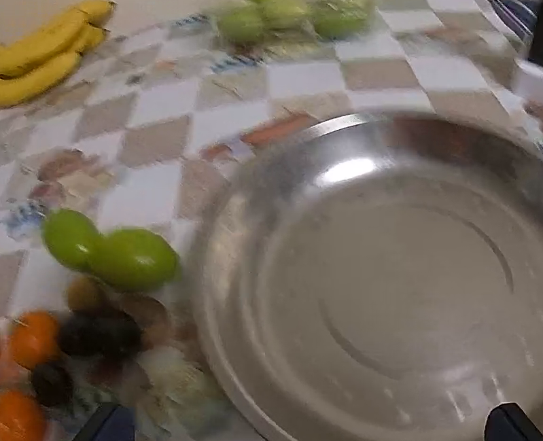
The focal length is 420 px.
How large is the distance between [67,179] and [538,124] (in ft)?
1.32

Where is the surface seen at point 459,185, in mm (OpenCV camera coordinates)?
(123, -27, 256)

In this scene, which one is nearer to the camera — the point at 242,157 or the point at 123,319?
the point at 123,319

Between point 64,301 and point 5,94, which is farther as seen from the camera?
point 5,94

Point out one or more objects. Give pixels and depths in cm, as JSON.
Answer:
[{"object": "white box", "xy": [541, 83], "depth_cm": 29.6}, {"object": "empty steel plate", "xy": [418, 296], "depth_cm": 21.5}]

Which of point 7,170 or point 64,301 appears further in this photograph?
point 7,170

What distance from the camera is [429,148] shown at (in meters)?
0.27

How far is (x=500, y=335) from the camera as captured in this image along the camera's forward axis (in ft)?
0.62

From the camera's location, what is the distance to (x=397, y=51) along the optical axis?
0.38m

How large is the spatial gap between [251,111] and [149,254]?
16.7 centimetres

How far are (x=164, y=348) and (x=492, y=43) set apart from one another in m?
0.43

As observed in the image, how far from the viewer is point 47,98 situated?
1.528 feet

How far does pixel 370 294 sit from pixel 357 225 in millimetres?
48

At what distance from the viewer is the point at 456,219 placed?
24.2 cm

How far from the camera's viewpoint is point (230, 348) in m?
0.19

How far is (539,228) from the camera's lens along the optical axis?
0.725 feet

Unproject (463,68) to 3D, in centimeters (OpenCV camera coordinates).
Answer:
(17.7, -15.2, 35.1)

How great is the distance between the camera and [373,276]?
0.23m
